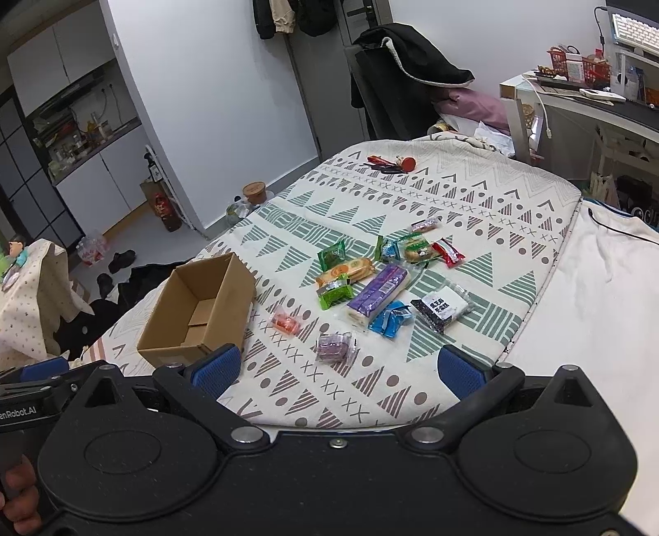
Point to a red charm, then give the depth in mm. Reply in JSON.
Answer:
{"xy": [389, 163], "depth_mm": 811}

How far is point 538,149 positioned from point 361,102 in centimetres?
70.2

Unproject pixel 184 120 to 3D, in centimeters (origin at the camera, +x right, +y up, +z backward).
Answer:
(-79.4, 78.0, -130.9)

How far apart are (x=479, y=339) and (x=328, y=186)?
0.57 meters

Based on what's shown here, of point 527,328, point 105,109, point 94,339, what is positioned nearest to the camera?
point 527,328

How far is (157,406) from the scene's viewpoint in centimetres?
7.6

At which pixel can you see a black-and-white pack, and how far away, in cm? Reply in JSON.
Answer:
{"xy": [443, 307], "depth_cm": 41.8}

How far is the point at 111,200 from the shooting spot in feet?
6.88

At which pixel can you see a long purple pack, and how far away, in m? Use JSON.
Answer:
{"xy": [379, 293], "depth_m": 0.463}

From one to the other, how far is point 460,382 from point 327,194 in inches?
28.45

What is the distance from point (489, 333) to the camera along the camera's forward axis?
0.39m

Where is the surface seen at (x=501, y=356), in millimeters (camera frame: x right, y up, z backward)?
(223, -116, -369)

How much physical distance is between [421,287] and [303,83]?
5.583ft

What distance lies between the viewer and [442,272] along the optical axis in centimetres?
49.1

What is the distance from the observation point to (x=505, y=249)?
489 millimetres

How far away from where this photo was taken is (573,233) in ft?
1.57

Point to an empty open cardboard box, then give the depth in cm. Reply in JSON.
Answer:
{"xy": [198, 313], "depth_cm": 57.6}

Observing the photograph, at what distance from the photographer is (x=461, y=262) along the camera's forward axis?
49.6 centimetres

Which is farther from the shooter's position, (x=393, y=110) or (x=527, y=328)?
(x=393, y=110)

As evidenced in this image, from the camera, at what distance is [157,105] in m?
1.17

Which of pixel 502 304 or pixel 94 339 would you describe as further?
pixel 94 339
